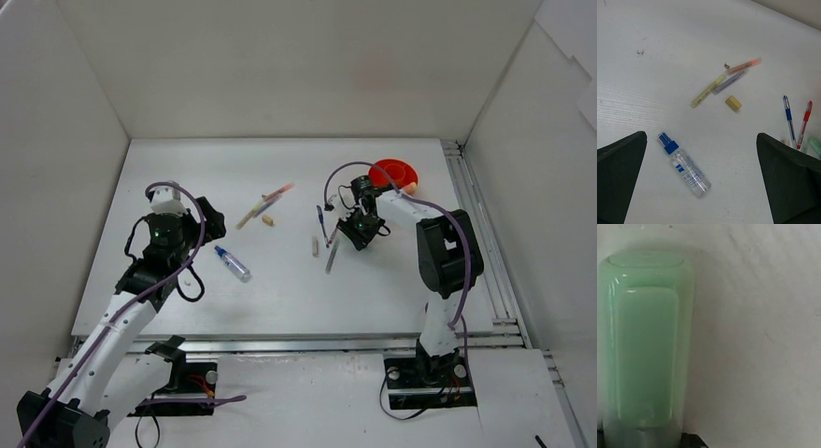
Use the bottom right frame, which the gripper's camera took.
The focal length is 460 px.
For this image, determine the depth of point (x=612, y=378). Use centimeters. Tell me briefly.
The z-distance from the camera to point (x=612, y=378) is 11.8 centimeters.

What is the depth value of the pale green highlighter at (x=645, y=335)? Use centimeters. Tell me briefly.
The distance from the camera to the pale green highlighter at (x=645, y=335) is 11.2 centimeters.

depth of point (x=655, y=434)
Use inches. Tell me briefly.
The distance from the camera to point (x=655, y=434) is 5.0 inches.

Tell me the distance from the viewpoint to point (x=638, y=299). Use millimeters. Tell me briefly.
Along the camera's viewing axis, point (x=638, y=299) is 108 millimeters out.

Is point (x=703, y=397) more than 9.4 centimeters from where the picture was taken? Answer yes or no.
yes

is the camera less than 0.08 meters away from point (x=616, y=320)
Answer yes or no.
no

